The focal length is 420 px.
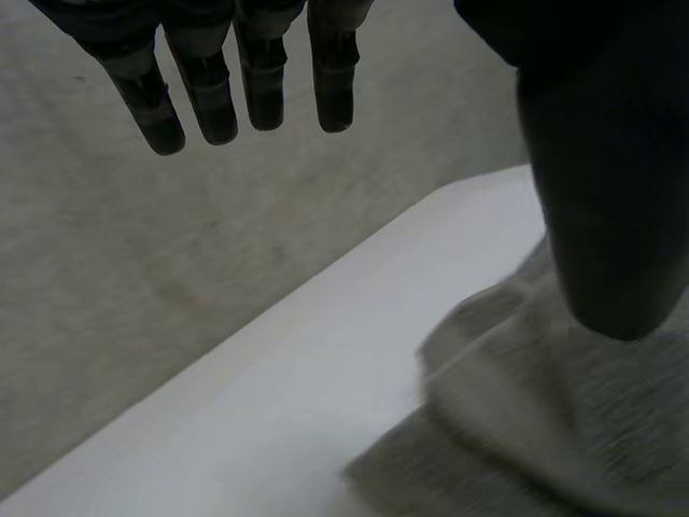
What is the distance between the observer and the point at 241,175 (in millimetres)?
706

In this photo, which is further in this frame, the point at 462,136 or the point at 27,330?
the point at 462,136

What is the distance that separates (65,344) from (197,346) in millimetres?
173

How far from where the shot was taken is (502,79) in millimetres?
1148

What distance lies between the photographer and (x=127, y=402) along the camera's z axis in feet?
1.93

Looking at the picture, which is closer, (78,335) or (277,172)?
(78,335)

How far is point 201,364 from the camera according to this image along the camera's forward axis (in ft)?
2.04

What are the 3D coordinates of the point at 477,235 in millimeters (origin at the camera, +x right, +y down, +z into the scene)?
(208, -42, 666)

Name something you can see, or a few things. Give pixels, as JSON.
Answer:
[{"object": "towel", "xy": [517, 431]}]

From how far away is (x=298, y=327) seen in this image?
23.69 inches

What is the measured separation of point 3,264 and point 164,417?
0.28 metres

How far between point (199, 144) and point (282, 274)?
250mm

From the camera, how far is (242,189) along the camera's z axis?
27.77 inches

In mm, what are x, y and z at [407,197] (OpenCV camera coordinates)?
(135, -140, 921)

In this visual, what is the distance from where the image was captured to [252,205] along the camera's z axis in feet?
2.34

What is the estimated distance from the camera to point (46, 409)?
0.54 m

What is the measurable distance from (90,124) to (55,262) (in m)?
0.20

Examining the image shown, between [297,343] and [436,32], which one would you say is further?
[436,32]
